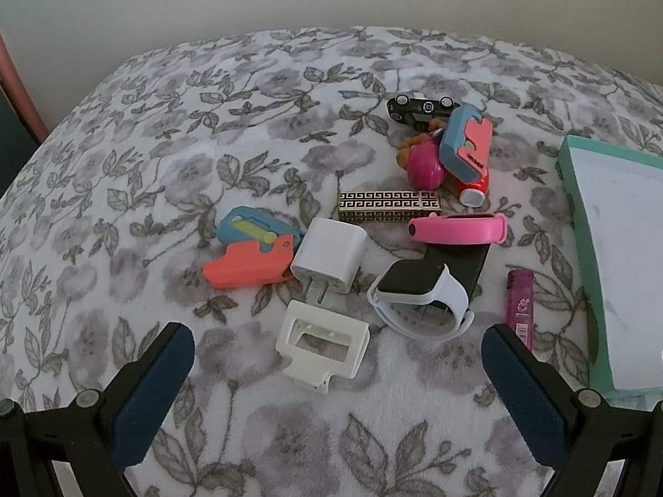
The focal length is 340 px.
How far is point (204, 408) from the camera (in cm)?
19.6
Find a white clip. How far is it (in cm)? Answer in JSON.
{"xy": [323, 343], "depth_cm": 21.7}
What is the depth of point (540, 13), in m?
0.408
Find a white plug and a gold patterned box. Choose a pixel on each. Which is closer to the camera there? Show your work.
White plug: pixel (329, 258), depth ≈ 22.6 cm
Gold patterned box: pixel (387, 205), depth ≈ 25.9 cm
Depths: 22.6 < 25.9
Closer to the camera: white plug
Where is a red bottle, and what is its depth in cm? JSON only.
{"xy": [473, 186], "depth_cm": 25.4}
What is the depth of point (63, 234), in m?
0.316
